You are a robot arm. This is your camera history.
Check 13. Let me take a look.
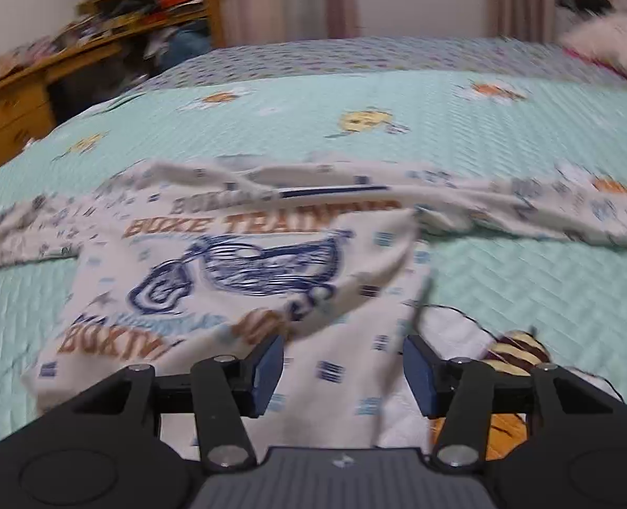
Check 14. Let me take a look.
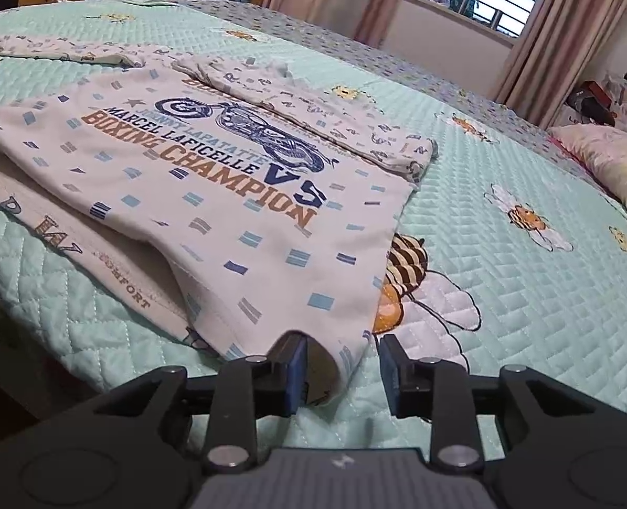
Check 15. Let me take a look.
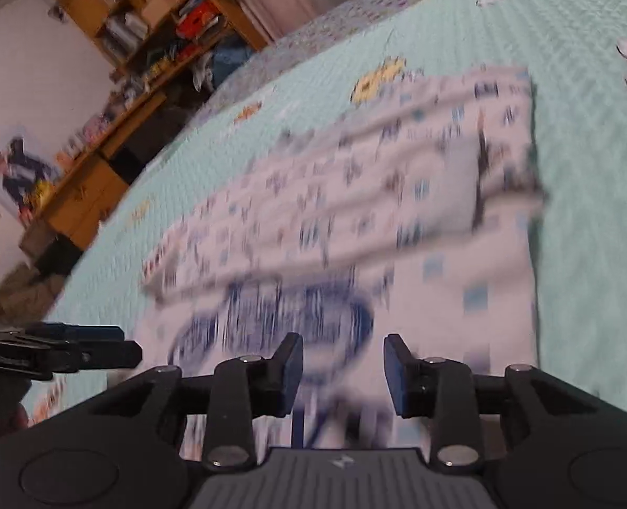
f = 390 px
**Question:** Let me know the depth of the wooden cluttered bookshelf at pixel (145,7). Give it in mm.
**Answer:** 1926

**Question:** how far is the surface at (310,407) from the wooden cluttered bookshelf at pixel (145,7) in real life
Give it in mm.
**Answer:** 2600

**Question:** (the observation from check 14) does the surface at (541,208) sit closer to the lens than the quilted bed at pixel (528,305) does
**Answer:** No

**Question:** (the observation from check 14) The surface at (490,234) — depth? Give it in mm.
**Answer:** 363

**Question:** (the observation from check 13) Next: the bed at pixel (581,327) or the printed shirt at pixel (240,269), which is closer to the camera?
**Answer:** bed

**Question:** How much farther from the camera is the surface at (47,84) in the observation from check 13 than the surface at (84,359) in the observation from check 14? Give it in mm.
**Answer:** 1218

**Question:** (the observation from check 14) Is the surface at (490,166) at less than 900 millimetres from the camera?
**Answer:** Yes

